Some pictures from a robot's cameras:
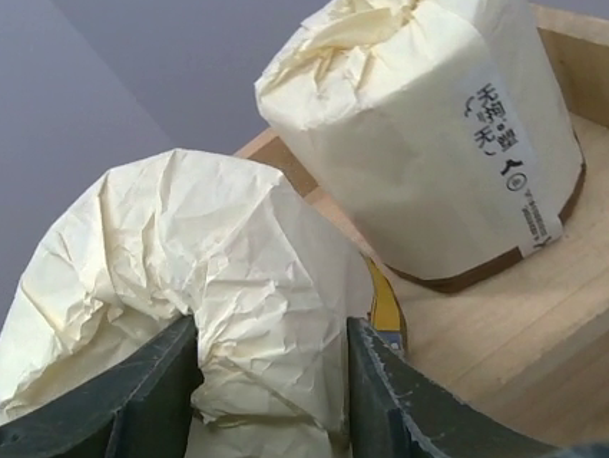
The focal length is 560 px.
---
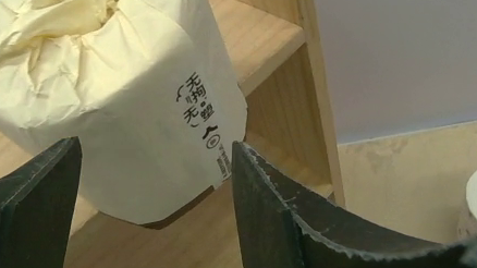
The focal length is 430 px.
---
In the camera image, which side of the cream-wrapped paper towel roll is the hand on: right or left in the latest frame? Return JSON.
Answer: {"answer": "right"}
